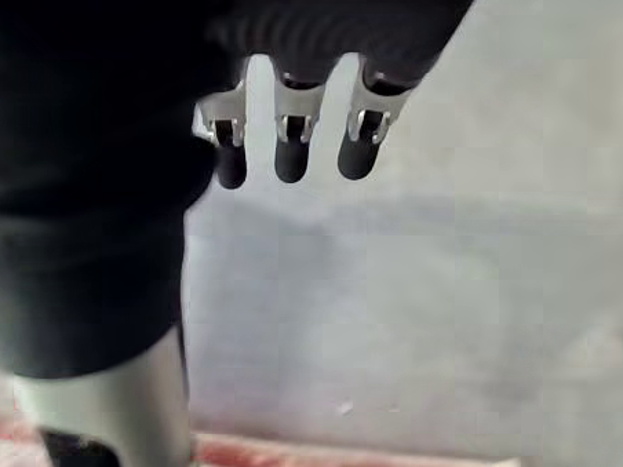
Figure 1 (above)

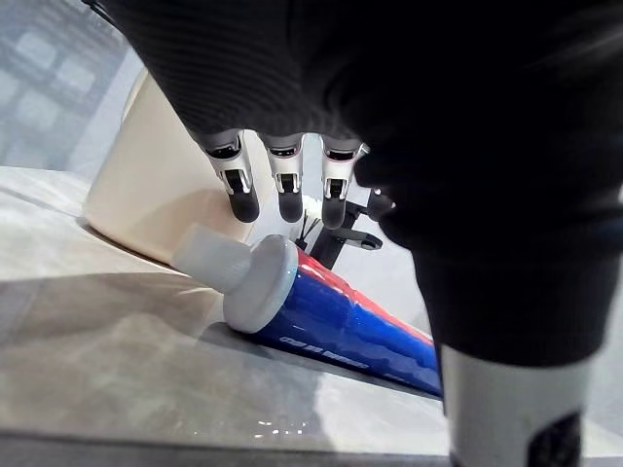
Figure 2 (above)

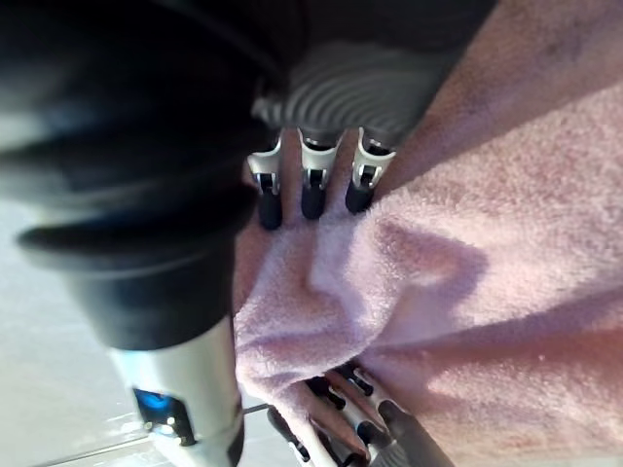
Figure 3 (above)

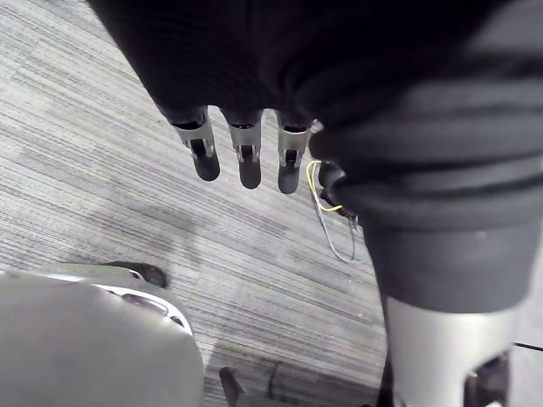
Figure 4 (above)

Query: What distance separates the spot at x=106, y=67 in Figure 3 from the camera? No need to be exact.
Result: About 3 cm.
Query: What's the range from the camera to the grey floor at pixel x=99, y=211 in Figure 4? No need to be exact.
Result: About 53 cm.
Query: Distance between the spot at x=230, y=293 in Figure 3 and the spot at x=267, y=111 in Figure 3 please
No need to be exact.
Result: About 5 cm.
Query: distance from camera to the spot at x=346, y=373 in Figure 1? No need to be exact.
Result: About 27 cm.
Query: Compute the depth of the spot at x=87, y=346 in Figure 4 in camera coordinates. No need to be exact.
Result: About 15 cm.
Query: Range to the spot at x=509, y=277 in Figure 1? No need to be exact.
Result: About 27 cm.
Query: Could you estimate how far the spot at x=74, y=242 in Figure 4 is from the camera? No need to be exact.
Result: About 51 cm.
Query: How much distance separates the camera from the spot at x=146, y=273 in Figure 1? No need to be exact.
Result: About 6 cm.
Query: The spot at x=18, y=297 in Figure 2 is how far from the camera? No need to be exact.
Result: About 7 cm.
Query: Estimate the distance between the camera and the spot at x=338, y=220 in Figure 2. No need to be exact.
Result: About 18 cm.
